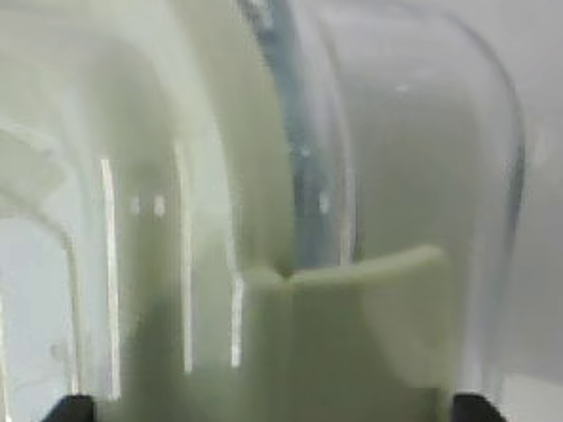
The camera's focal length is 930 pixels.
the lunch box at <217, 337> depth estimate (m)	0.085
camera depth of the surface at <137, 240> (m)	0.089
farther item, the surface at <535, 151> vs the surface at <158, 337>	surface at <535, 151>
